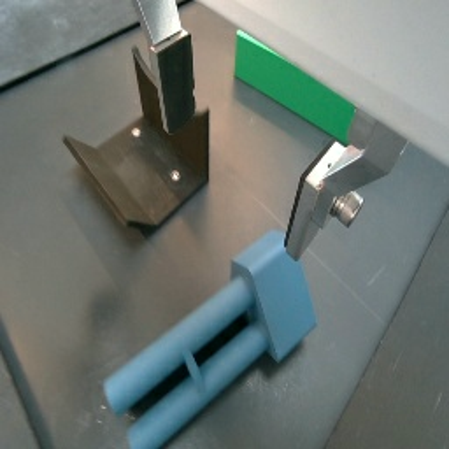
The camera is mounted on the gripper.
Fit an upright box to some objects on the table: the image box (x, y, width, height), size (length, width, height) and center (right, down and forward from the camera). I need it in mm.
- blue plastic part: [232, 232, 84, 129]; [59, 43, 66]; [39, 45, 220] mm

